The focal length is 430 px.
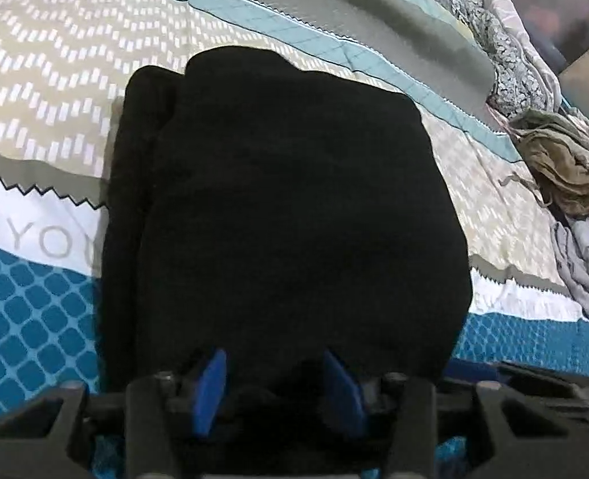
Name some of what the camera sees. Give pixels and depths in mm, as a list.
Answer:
- black pants [282, 210]: 161 mm

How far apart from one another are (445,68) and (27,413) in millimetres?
843

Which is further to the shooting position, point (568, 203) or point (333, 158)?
point (568, 203)

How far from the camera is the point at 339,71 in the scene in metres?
0.478

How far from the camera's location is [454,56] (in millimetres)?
741

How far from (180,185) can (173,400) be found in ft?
0.296

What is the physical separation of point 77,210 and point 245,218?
3.56 inches

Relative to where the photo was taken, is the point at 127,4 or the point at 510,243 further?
the point at 510,243

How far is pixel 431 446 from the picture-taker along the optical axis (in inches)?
2.62

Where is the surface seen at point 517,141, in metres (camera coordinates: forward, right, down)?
(0.752, 0.445, -0.199)

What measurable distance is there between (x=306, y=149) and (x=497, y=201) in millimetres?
424

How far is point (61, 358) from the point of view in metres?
0.139

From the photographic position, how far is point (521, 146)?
0.722 m

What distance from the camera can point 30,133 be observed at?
0.620 ft

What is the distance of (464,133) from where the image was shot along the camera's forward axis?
2.002ft

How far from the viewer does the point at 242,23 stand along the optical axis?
0.417 metres

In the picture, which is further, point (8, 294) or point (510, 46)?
point (510, 46)

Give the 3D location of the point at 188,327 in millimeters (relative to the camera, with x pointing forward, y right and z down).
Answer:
(135, -35, 29)
